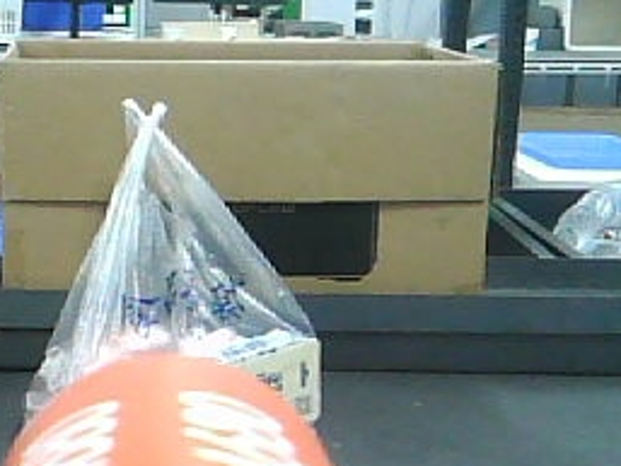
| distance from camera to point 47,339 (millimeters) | 1023 |
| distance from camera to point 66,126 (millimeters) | 997 |
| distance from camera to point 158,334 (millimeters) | 830 |
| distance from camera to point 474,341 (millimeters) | 1106 |
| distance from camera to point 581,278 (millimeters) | 1292 |
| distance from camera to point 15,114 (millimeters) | 987 |
